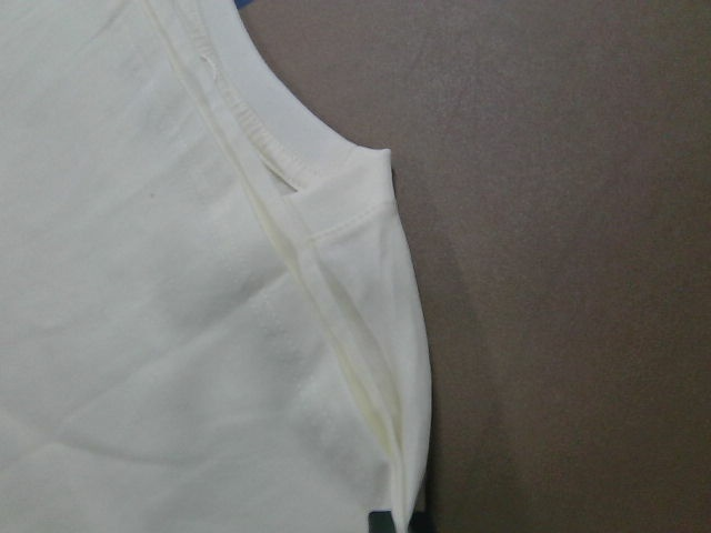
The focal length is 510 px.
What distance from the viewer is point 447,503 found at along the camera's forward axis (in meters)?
0.157

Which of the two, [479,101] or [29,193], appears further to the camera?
[29,193]

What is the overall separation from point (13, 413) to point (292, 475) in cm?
12.0

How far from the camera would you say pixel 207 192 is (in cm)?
20.9

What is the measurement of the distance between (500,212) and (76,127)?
0.646ft

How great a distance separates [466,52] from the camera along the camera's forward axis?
0.662ft

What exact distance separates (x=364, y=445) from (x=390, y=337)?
36 millimetres

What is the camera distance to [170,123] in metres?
0.225

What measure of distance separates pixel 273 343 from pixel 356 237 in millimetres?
48

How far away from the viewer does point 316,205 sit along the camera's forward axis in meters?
0.194

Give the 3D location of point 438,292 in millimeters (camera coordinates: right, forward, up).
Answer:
(28, 178, -10)

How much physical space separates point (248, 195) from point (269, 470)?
0.102 meters

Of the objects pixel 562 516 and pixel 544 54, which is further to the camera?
pixel 544 54

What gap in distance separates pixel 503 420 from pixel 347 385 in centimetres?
5.1

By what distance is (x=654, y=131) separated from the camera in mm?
175

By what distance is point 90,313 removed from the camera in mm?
208

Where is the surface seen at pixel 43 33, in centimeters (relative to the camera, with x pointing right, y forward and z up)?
(-16.4, 26.7, 12.1)

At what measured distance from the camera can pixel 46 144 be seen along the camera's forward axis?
24.2cm

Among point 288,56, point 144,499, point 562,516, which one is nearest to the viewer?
point 562,516

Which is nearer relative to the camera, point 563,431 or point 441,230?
point 563,431

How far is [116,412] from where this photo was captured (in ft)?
0.633

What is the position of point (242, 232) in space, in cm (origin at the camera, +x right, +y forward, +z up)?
(-4.4, 19.9, 1.2)

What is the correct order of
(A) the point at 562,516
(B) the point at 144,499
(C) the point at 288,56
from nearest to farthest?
(A) the point at 562,516 → (B) the point at 144,499 → (C) the point at 288,56
